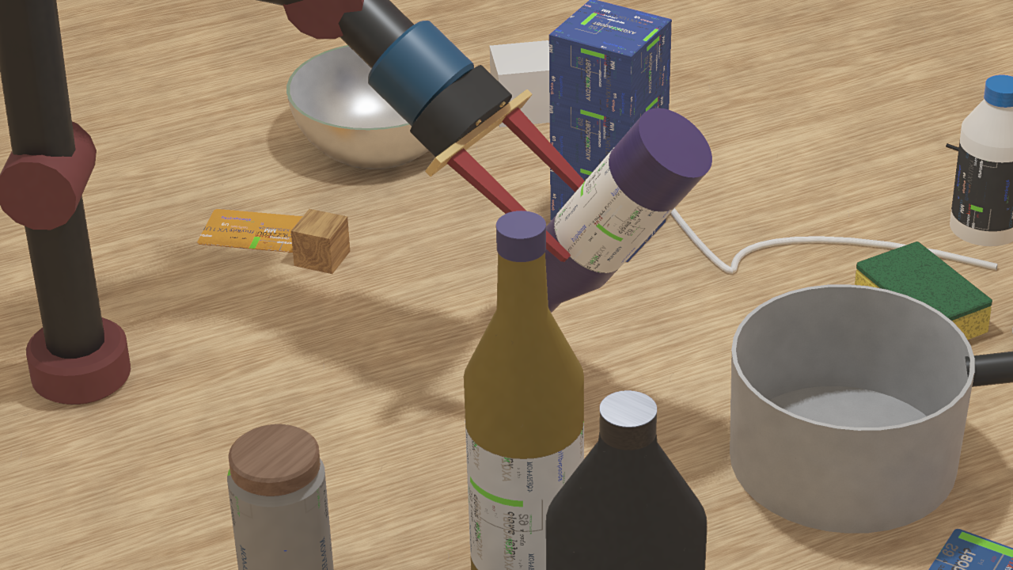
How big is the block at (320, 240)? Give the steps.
Real span ≈ 4.9 cm
Opposite edges: (314, 270), (326, 212)
Apparent span = √((326 − 314)² + (270 − 212)²) = 59 px
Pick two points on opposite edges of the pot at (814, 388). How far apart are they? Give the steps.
Real span ≈ 18.1 cm
Opposite edges: (733, 343), (958, 468)
Apparent span = √((958 − 733)² + (468 − 343)²) = 257 px
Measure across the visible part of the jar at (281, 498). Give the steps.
Real span ≈ 6.1 cm
Opposite edges: (230, 503), (326, 494)
Apparent span = √((326 − 230)² + (503 − 494)²) = 96 px
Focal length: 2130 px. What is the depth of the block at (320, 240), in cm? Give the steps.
Distance from the camera = focal length × real span / apparent span = 2130 × 4.9 / 59 = 176.9 cm
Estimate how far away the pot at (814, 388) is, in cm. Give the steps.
Distance from the camera = focal length × real span / apparent span = 2130 × 18.1 / 257 = 150.0 cm
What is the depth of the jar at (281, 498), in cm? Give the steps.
Distance from the camera = focal length × real span / apparent span = 2130 × 6.1 / 96 = 135.3 cm
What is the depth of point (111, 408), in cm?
162.2
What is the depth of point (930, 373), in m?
1.569
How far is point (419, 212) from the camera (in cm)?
183.4
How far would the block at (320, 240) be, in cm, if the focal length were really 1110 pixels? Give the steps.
Distance from the camera = focal length × real span / apparent span = 1110 × 4.9 / 59 = 92.2 cm
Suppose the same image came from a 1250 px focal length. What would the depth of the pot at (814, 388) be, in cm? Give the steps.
Distance from the camera = focal length × real span / apparent span = 1250 × 18.1 / 257 = 88.0 cm
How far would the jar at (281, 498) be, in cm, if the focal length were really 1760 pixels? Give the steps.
Distance from the camera = focal length × real span / apparent span = 1760 × 6.1 / 96 = 111.8 cm
